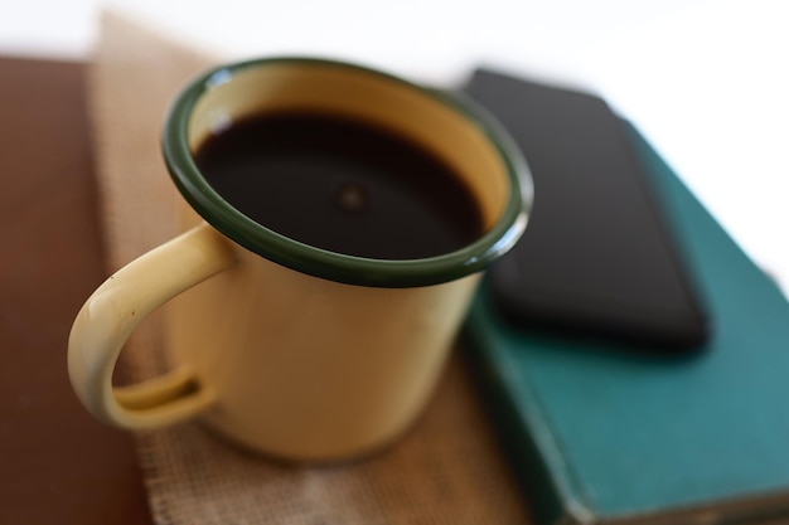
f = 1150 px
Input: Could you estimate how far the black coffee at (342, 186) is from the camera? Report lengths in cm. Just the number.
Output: 30.3
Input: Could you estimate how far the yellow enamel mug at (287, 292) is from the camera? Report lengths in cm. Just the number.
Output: 25.4
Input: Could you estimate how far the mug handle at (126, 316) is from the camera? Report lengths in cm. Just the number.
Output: 23.9
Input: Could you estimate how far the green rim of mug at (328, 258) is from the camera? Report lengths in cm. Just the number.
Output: 24.3
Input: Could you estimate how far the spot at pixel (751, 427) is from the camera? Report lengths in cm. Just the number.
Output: 32.8
